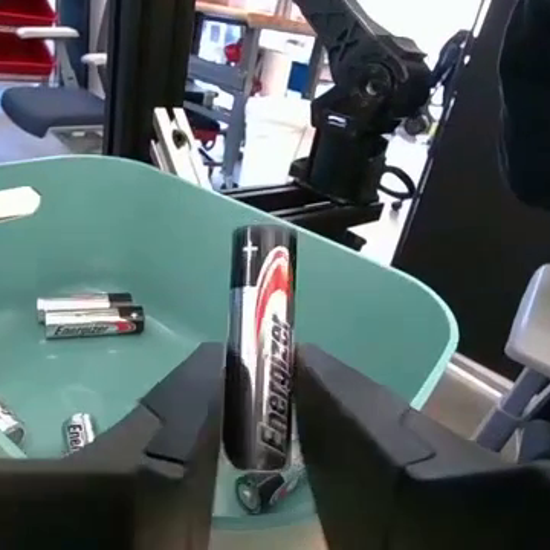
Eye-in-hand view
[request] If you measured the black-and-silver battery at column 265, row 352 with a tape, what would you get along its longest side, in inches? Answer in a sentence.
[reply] The real-world length of the black-and-silver battery at column 265, row 352 comes to approximately 1.9 in.
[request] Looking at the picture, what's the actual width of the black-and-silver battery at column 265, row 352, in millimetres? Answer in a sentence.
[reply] For the black-and-silver battery at column 265, row 352, the width is 13 mm.
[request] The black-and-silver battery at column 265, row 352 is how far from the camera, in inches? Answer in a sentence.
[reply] In this image, the depth of the black-and-silver battery at column 265, row 352 is roughly 3.8 in.
